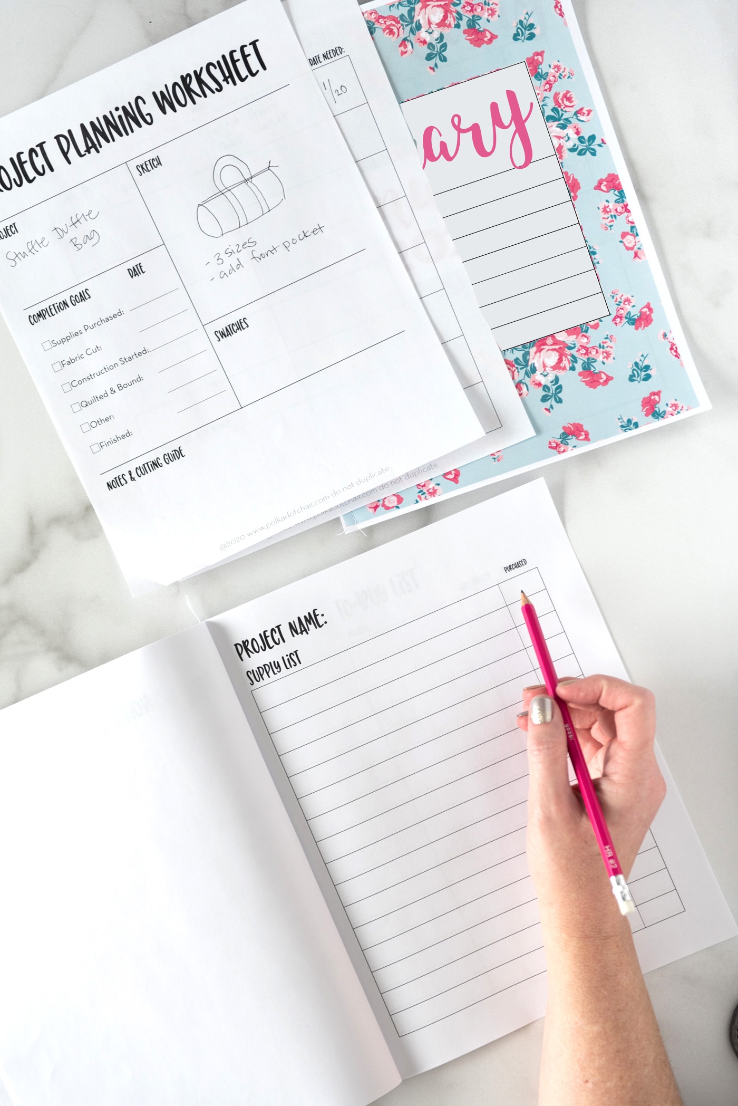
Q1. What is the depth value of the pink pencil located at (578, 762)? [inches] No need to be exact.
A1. about 20 inches

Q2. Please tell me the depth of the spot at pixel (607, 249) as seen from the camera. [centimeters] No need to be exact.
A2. about 57 centimeters

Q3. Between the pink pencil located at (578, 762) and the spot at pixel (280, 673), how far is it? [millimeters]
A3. about 183 millimeters

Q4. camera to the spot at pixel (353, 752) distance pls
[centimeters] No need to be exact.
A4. about 57 centimeters

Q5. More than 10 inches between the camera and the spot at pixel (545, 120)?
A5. yes

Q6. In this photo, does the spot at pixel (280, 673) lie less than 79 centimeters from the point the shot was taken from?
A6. yes

